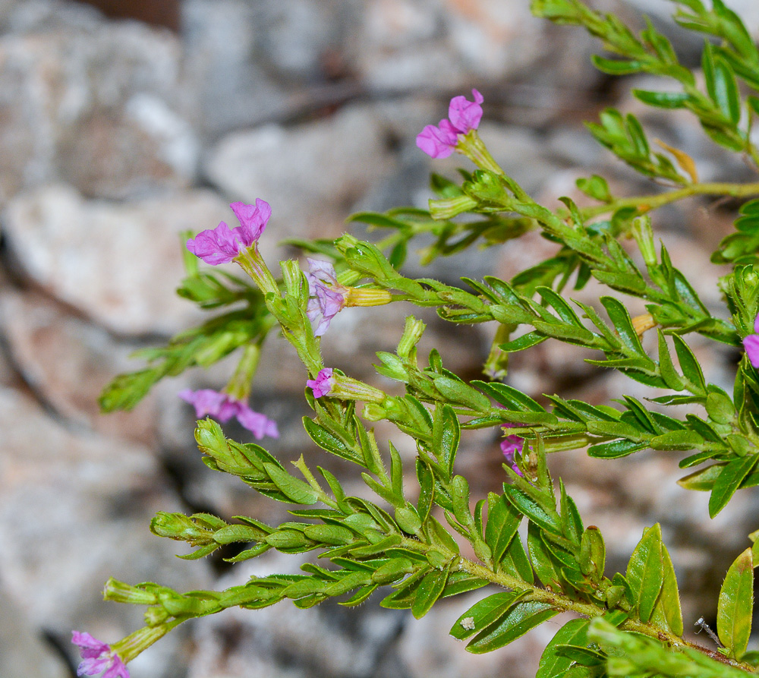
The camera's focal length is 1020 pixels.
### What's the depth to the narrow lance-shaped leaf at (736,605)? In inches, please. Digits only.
5

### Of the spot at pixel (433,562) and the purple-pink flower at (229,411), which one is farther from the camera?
purple-pink flower at (229,411)

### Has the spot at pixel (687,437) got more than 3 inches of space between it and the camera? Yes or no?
yes

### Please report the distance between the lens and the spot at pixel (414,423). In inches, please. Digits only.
5

